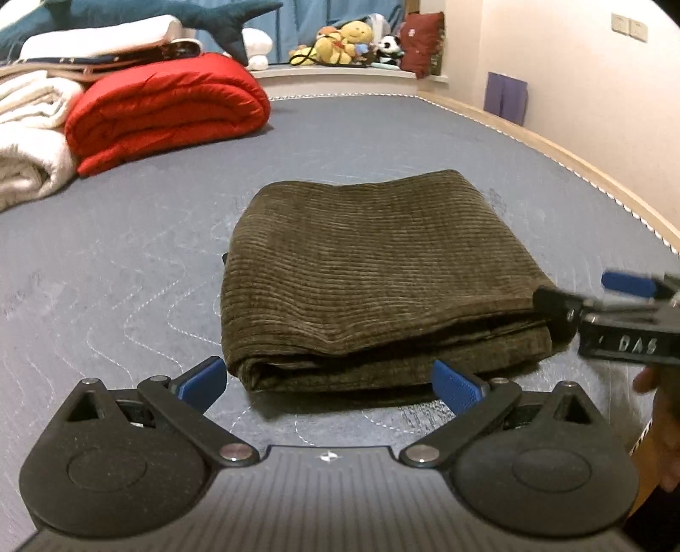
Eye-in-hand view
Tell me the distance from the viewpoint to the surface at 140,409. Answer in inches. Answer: That's 3.1 in.
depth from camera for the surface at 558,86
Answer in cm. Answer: I'd say 92.0 cm.
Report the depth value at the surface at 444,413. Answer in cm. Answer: The depth is 20.6 cm.
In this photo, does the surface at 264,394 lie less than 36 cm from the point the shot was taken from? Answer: yes
